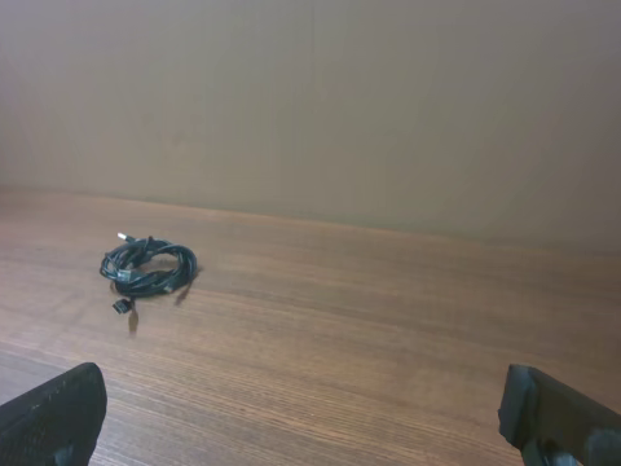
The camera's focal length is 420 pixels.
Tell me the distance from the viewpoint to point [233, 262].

21.6 inches

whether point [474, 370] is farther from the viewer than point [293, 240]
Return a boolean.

false

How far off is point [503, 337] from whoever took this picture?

15.8 inches

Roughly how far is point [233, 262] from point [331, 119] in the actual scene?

9.7 inches

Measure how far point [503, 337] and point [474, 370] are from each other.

2.4 inches

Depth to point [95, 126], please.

28.9 inches

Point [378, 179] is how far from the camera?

24.5 inches

